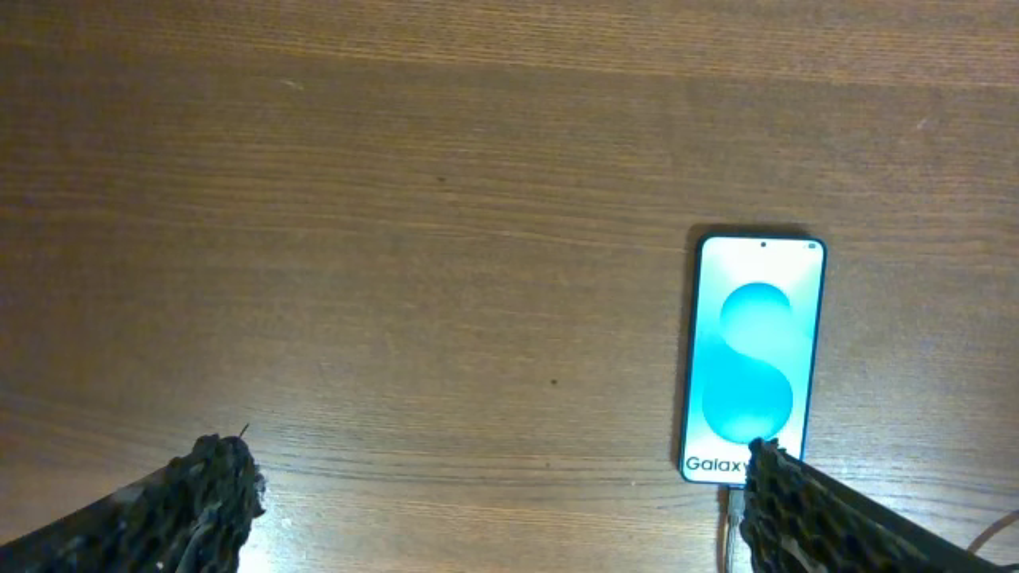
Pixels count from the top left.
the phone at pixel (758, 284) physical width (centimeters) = 8
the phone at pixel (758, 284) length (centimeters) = 16
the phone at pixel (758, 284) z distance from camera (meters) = 0.31
